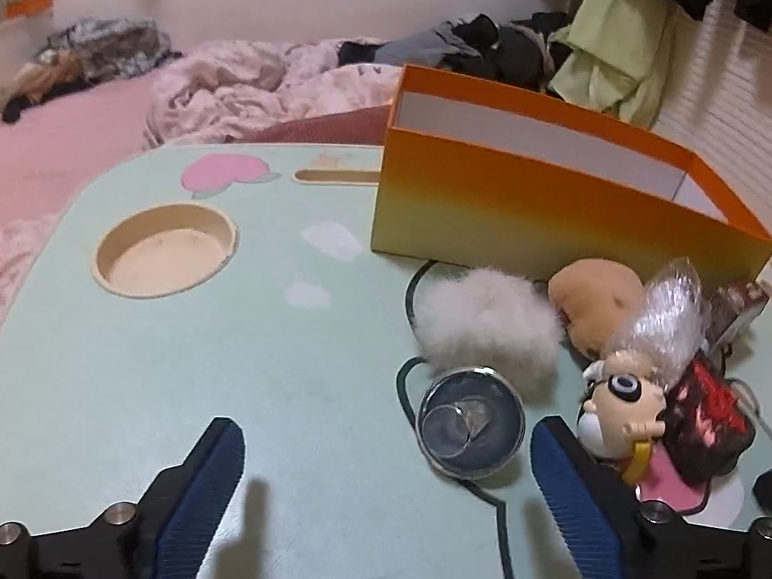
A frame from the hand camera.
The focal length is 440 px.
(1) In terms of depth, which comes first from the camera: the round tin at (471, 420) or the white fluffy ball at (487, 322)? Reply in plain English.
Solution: Depth-wise, of the round tin at (471, 420) and the white fluffy ball at (487, 322), the nearer is the round tin.
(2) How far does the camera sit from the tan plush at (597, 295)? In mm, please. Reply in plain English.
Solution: The tan plush at (597, 295) sits 171 millimeters from the camera.
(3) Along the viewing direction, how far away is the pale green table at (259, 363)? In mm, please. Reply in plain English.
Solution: From the viewpoint of this photo, the pale green table at (259, 363) is 160 millimeters away.
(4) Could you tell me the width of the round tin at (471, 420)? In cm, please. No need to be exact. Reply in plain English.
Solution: The round tin at (471, 420) is approximately 4 centimeters in width.
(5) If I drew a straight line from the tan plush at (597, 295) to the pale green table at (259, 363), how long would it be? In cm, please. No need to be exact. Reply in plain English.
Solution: A string stretched from the tan plush at (597, 295) to the pale green table at (259, 363) would measure 14 centimeters.
